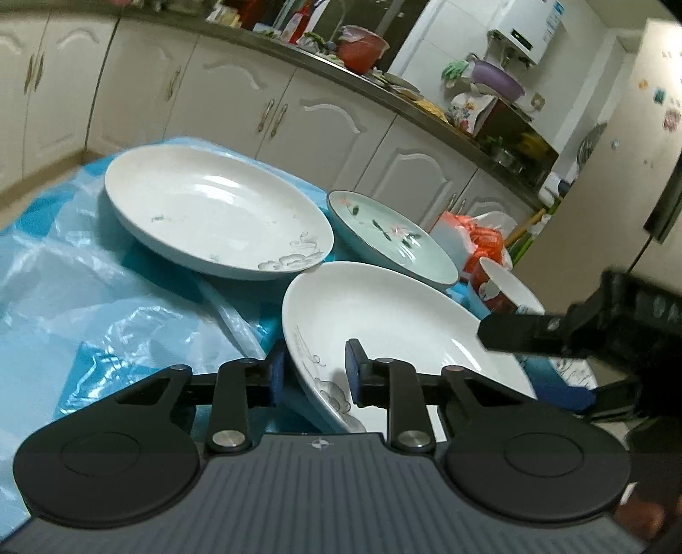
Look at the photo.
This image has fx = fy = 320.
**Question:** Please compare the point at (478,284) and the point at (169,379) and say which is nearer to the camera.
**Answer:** the point at (169,379)

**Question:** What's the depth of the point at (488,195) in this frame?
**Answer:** 109.7 centimetres

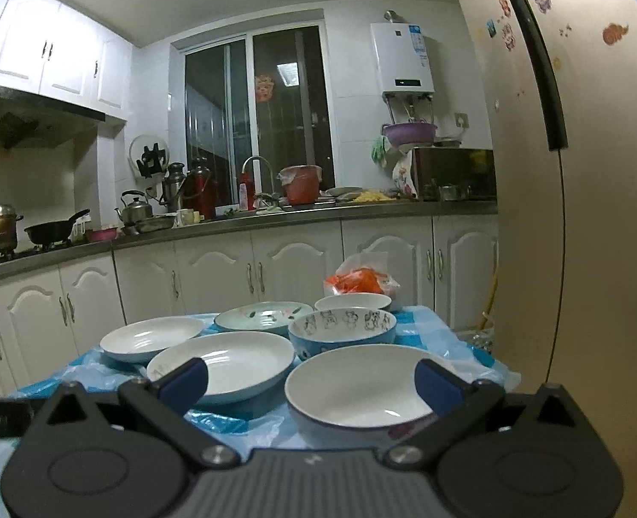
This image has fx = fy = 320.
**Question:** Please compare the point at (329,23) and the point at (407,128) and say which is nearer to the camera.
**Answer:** the point at (407,128)

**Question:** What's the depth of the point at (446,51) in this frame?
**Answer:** 143.2 centimetres

